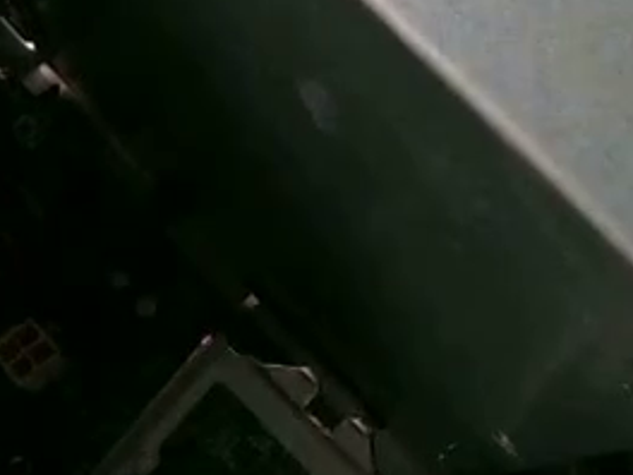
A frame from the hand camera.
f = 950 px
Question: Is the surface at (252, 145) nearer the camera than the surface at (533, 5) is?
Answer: no

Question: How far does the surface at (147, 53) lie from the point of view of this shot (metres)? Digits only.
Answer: 0.145

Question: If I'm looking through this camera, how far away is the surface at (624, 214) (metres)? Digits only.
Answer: 0.067

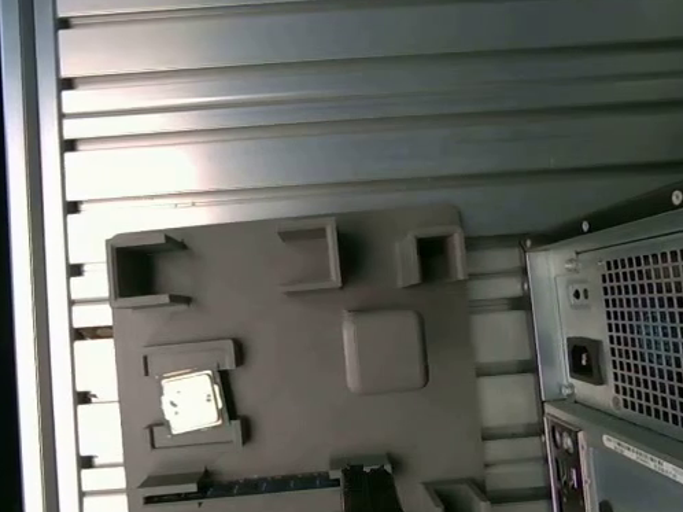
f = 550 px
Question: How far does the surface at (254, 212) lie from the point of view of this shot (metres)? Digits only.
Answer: 0.342

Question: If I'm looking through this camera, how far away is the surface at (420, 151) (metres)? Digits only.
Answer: 0.349

